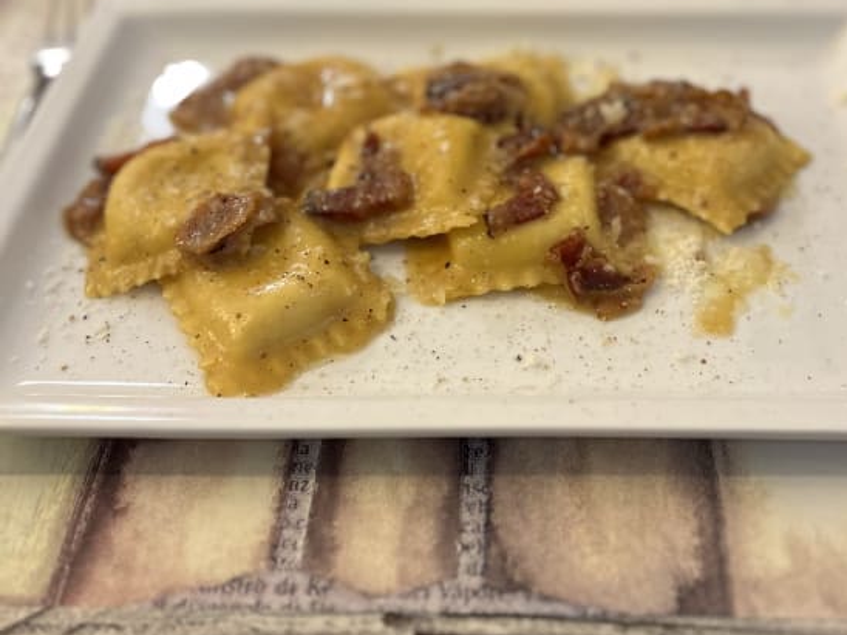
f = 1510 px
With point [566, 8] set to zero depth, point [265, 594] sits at -13.1cm.
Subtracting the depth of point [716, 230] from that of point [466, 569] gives -6.9cm.
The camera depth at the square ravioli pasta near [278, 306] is 44.1cm.
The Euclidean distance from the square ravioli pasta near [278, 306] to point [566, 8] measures 16.5cm.
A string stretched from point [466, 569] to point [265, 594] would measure 5.4cm.
